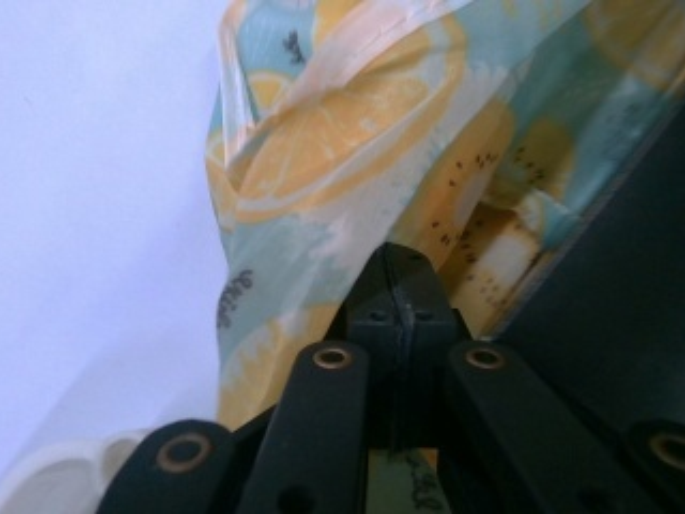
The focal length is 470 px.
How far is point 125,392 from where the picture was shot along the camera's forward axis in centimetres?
15.8

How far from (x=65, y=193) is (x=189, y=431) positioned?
161 mm

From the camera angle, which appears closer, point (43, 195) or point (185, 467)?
point (185, 467)

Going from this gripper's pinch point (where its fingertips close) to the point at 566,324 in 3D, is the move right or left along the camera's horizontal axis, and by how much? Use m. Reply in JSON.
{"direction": "right", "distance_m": 0.049}

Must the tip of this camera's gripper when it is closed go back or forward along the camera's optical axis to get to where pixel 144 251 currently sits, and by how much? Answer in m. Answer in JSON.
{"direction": "forward", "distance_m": 0.056}

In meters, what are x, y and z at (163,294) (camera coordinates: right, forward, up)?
(-0.064, 0.164, -0.013)

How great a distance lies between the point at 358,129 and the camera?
8.9 centimetres

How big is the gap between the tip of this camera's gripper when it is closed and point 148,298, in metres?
0.093

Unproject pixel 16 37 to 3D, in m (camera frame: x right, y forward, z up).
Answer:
(-0.154, 0.214, 0.103)

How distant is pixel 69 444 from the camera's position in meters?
0.157

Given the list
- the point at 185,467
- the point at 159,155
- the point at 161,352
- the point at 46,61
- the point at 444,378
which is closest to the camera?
the point at 185,467

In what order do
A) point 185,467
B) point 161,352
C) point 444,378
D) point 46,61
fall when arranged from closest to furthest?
point 185,467
point 444,378
point 161,352
point 46,61

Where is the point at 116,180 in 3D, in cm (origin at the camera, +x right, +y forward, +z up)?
(-8.9, 18.1, 3.0)

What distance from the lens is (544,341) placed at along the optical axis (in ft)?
0.388

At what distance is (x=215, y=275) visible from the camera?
0.162m

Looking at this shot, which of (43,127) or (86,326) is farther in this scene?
(43,127)

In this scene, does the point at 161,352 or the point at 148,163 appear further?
the point at 148,163

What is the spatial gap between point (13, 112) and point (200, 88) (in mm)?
91

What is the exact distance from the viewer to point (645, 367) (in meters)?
0.122

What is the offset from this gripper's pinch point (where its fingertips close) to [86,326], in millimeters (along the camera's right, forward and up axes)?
(-101, 53, -18)

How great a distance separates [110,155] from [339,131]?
0.441 feet

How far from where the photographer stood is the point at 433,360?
80 millimetres

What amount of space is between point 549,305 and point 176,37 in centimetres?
17.8

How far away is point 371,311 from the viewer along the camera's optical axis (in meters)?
0.084

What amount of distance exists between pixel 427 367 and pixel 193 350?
10.1 cm

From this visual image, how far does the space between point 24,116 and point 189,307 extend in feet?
0.405

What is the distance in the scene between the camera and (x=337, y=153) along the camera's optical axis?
0.088 meters
